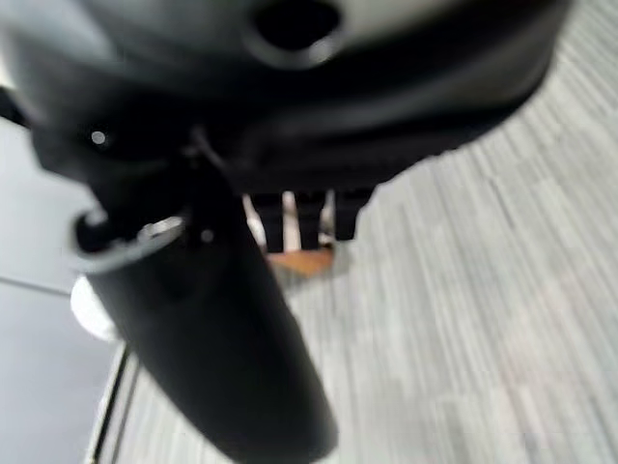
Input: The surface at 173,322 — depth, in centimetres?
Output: 7.3 cm.
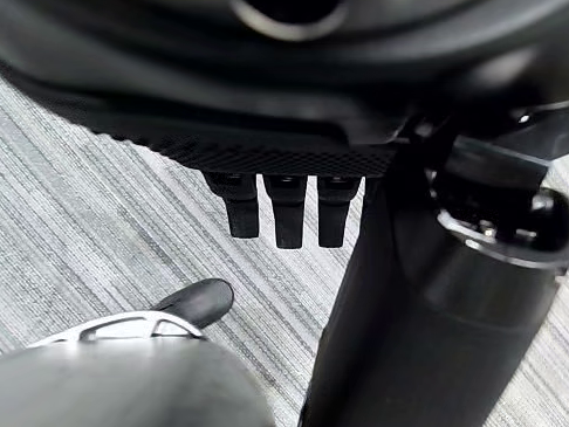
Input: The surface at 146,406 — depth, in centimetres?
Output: 11.7 cm.
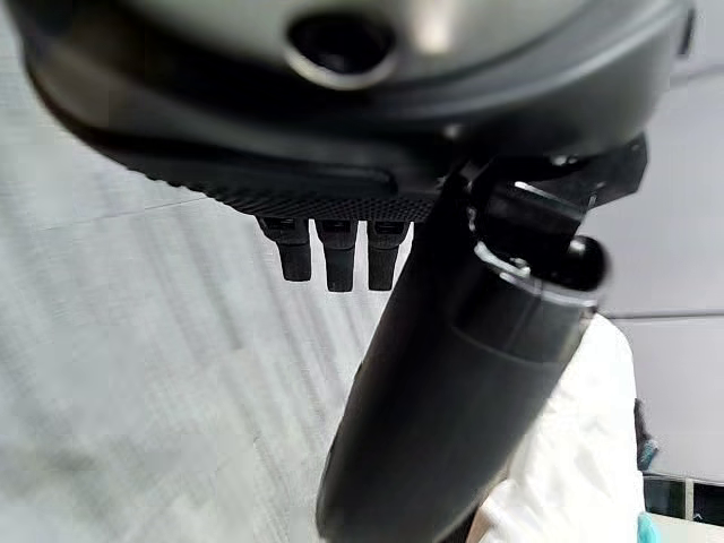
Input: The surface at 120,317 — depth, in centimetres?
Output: 57.0 cm.
